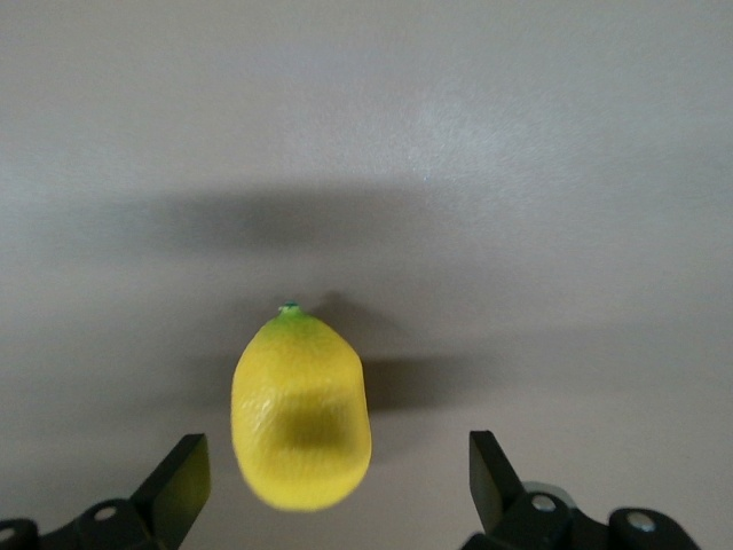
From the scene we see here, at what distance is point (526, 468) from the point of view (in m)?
0.239

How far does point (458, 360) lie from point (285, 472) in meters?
0.101

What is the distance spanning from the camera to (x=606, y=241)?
214 mm

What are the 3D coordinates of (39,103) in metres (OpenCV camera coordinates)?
(-0.156, -0.082, 0.207)

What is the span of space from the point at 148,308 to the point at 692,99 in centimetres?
28.0

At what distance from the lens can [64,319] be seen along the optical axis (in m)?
0.228

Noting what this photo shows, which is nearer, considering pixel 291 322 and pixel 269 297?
pixel 291 322

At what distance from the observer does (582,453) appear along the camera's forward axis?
23.6 cm

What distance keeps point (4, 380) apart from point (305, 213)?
0.187 metres

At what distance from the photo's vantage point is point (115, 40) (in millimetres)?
201

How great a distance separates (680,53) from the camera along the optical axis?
19.8 centimetres

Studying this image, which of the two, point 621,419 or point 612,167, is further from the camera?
point 621,419

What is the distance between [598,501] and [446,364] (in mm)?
117

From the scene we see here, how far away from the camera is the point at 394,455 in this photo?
0.239 m

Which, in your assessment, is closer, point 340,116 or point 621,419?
point 340,116

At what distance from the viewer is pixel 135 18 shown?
0.200 meters

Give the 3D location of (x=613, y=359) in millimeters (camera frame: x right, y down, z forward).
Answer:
(125, 42, 226)
